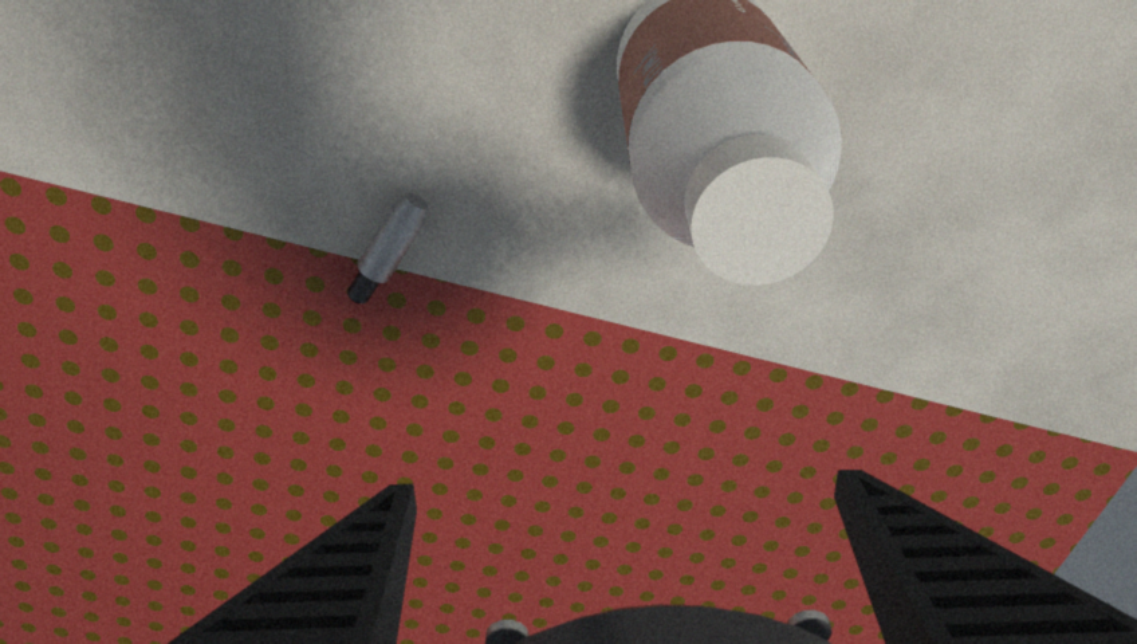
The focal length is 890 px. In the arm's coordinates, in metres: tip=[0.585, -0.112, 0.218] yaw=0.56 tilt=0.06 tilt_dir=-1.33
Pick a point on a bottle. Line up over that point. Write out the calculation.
Bottle: at (728, 137)
Where the gripper would land: (598, 128)
Gap right in the picture: about 0.026 m
Gap up in the picture: about 0.034 m
Picture right, in the arm's axes = (cos(yaw), sin(yaw)) = (cos(0.56), sin(0.56)) = (0.847, 0.531)
Picture up, in the arm's axes = (-sin(yaw), cos(yaw)) = (-0.531, 0.847)
Move = gap right * picture right + gap up * picture up = 0.026 * (0.847, 0.531) + 0.034 * (-0.531, 0.847) = (0.004, 0.043) m
Goal = tip + move = (0.585, -0.112) + (0.004, 0.043) = (0.589, -0.069) m
Length of the move = sqrt(0.004^2 + 0.043^2) = 0.043 m
Lined up before the move (within 0.02 m)? 0.043 >= 0.02, so no
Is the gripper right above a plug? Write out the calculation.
Plug: at (388, 246)
Where the gripper would land: (598, 128)
Gap right in the picture: about -0.073 m
Gap up in the picture: about -0.036 m
Picture right, in the arm's axes = (cos(yaw), sin(yaw)) = (cos(0.56), sin(0.56)) = (0.847, 0.531)
Picture up, in the arm's axes = (-sin(yaw), cos(yaw)) = (-0.531, 0.847)
Move = gap right * picture right + gap up * picture up = -0.073 * (0.847, 0.531) + (-0.036) * (-0.531, 0.847) = (-0.043, -0.069) m
Goal = tip + move = (0.585, -0.112) + (-0.043, -0.069) = (0.542, -0.181) m
Length of the move = sqrt((-0.043)^2 + (-0.069)^2) = 0.081 m
Lined up (within 0.02 m)? 0.081 >= 0.02, so no
